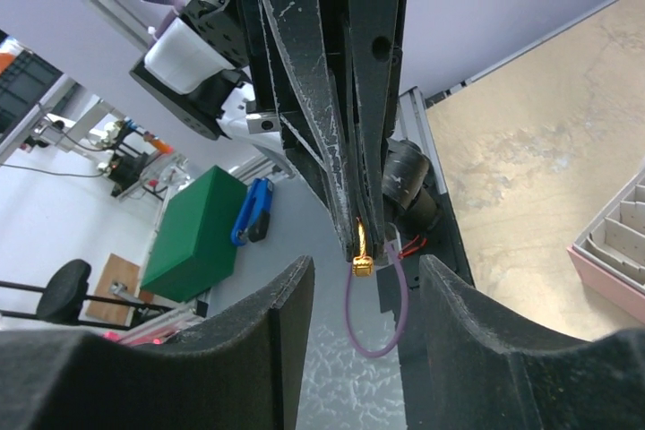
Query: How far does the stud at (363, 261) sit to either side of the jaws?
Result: 0.1cm left.
